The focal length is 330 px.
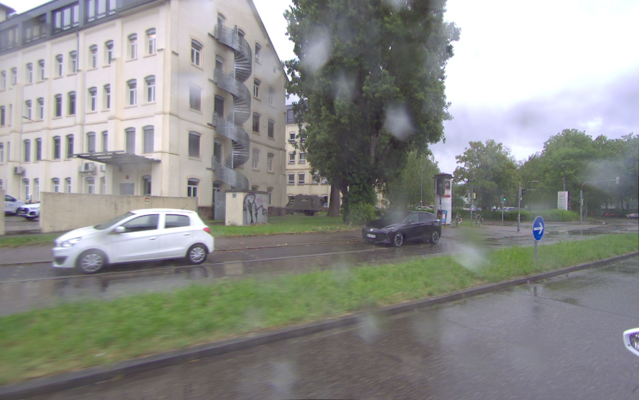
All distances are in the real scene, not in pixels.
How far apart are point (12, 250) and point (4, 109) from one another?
36084 millimetres

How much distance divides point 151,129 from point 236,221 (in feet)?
35.8

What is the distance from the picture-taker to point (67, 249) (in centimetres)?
750

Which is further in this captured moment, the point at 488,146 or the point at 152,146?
the point at 488,146

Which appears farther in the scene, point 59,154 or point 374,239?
point 59,154

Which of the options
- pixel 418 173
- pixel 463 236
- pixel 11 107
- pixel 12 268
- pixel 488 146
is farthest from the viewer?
pixel 418 173

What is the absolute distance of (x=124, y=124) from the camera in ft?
87.0

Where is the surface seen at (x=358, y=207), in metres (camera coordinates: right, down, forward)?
(2.33, 0.28, 21.02)

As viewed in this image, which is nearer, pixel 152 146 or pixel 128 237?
pixel 128 237

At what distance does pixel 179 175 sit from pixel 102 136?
8.40 metres

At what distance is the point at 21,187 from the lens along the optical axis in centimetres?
3268

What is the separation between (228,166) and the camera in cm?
2789

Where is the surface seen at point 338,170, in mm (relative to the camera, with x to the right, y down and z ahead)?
(1033, -1886, 20483)

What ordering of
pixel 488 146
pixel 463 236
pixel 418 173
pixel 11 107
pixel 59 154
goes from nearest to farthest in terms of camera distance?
pixel 463 236
pixel 59 154
pixel 11 107
pixel 488 146
pixel 418 173

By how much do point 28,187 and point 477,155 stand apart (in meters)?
52.9

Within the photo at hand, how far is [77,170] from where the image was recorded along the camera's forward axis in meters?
28.5

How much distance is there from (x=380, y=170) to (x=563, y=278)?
1407 cm

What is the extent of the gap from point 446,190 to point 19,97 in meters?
41.8

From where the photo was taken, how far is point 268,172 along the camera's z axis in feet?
124

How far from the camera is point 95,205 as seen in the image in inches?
678

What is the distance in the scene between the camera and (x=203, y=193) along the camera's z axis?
2840 centimetres

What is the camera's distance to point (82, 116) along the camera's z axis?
28.8 metres

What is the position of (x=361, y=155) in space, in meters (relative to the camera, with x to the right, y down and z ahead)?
(2.55, -2.84, 20.82)
